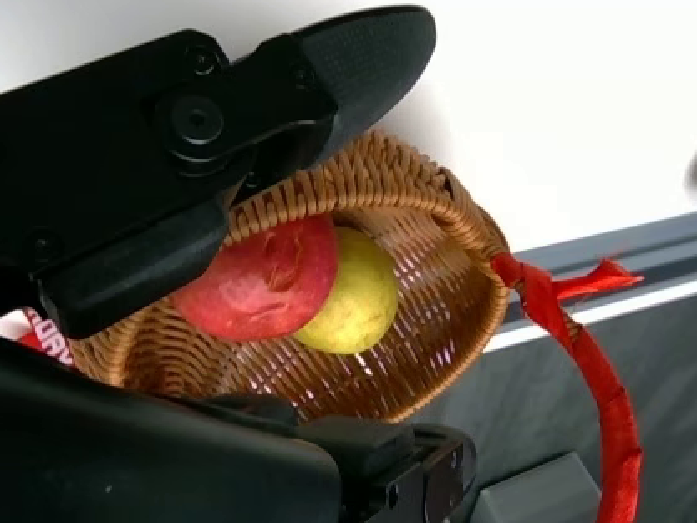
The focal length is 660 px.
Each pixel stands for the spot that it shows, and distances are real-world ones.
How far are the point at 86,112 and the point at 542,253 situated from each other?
0.457 metres

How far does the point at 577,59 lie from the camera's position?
0.350 meters

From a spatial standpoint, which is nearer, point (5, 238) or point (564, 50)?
point (5, 238)

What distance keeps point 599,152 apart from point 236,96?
381 mm

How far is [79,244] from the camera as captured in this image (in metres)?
0.075

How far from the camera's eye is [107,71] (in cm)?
8.2

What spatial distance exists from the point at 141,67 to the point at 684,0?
1.133 feet

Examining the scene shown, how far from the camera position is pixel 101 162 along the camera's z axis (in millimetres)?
78

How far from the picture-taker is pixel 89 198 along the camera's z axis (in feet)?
0.251

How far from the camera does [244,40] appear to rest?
27.7 cm

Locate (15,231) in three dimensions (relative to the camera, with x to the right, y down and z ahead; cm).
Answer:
(-3.7, -0.3, 7.2)

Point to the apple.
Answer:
[259,279]

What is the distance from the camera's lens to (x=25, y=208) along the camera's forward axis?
0.241 ft

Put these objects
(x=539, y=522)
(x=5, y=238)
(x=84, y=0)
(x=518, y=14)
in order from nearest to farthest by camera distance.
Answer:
(x=5, y=238) → (x=84, y=0) → (x=518, y=14) → (x=539, y=522)

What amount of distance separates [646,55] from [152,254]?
1.178ft

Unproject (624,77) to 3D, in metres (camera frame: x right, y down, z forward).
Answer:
(0.156, -0.104, 0.373)

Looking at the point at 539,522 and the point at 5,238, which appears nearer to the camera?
the point at 5,238

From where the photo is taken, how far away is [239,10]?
10.49 inches
